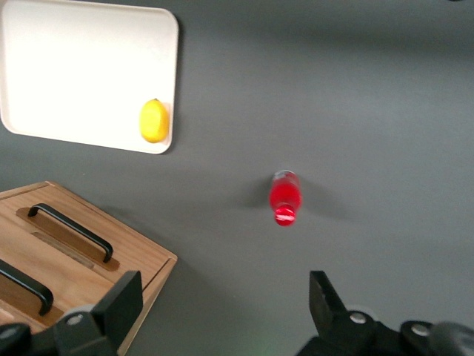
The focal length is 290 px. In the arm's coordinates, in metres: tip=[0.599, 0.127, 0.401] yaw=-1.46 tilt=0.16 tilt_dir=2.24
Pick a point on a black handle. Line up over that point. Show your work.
Black handle: at (9, 271)
Where the gripper would land: (266, 159)
Error right in the image: about -0.310 m
Error up in the image: about -0.102 m
Image right, in the arm's axes = (cos(yaw), sin(yaw)) = (cos(-1.46), sin(-1.46)) = (0.111, -0.994)
Image up, in the arm's axes = (-sin(yaw), cos(yaw)) = (0.994, 0.111)
Move = error right * image right + error up * image up = -0.310 * (0.111, -0.994) + (-0.102) * (0.994, 0.111) = (-0.136, 0.297) m
Goal = tip + move = (0.599, 0.127) + (-0.136, 0.297) = (0.463, 0.424) m
Distance to move = sqrt((-0.136)^2 + 0.297^2) = 0.327 m
Lined up already (within 0.02 m)? 0.327 >= 0.02, so no
